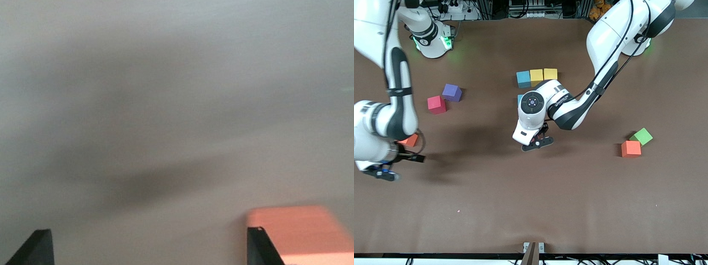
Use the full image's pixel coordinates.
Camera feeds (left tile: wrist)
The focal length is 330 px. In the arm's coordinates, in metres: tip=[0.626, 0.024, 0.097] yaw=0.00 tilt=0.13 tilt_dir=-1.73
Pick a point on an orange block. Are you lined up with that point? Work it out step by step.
Orange block: at (305, 243)
Spot straight below the gripper: (160, 155)
Offset right in the picture ≈ 0.104 m
Offset up in the picture ≈ -0.050 m
Picture right, in the arm's axes = (cos(yaw), sin(yaw)) = (cos(0.00), sin(0.00)) = (1.000, 0.000)
Picture up, in the arm's axes = (-sin(yaw), cos(yaw)) = (0.000, 1.000)
Move = offset right · picture right + offset up · picture up = 0.104 · (1.000, 0.000) + (-0.050) · (0.000, 1.000) = (0.104, -0.050) m
Goal = tip + move = (0.626, 0.024) + (0.104, -0.050) = (0.730, -0.026) m
Length of the move = √(0.104² + (-0.050)²) = 0.115 m
Lined up (within 0.02 m)? 0.115 ≥ 0.02, so no
